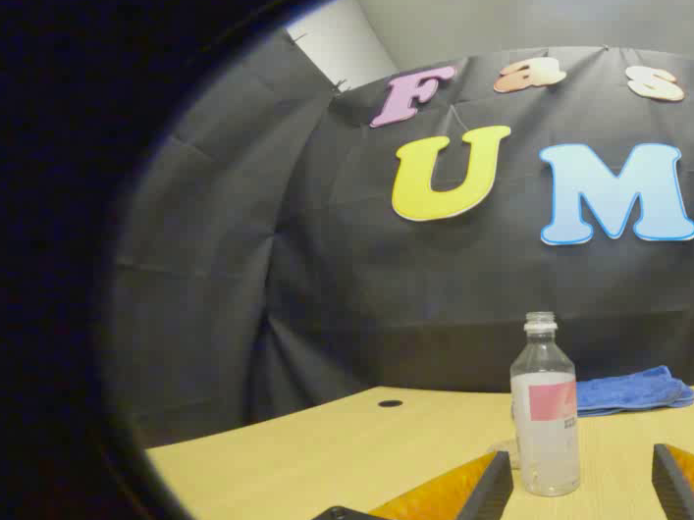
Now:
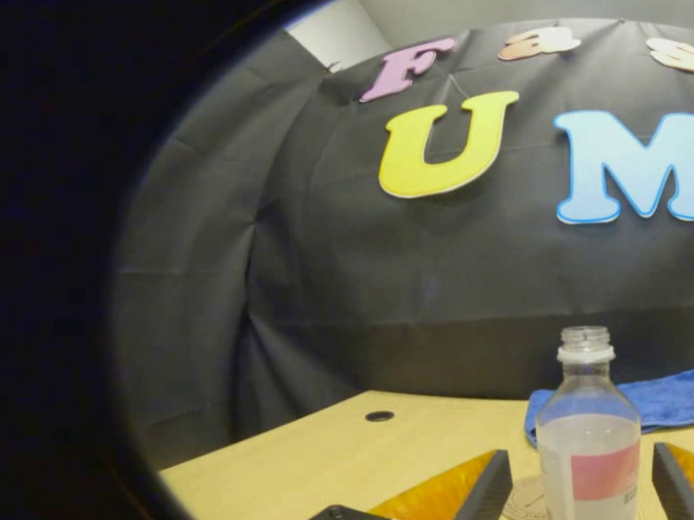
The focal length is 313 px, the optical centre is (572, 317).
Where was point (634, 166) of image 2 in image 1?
[606, 194]
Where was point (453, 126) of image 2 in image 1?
[455, 157]
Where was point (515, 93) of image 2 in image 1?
[508, 128]
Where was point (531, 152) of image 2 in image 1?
[521, 182]
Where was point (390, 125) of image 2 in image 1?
[399, 152]
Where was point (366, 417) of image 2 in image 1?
[377, 404]
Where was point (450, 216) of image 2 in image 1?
[452, 237]
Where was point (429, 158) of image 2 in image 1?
[435, 186]
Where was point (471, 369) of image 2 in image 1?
[469, 366]
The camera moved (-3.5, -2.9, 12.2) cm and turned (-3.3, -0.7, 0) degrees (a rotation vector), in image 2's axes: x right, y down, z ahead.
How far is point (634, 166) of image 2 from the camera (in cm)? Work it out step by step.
Same point in image 1: (606, 194)
Lens distortion: too large to triangulate
Depth ≈ 55.7 cm
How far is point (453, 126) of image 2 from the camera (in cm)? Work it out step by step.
Same point in image 1: (455, 157)
Lens distortion: too large to triangulate
Depth ≈ 57.8 cm
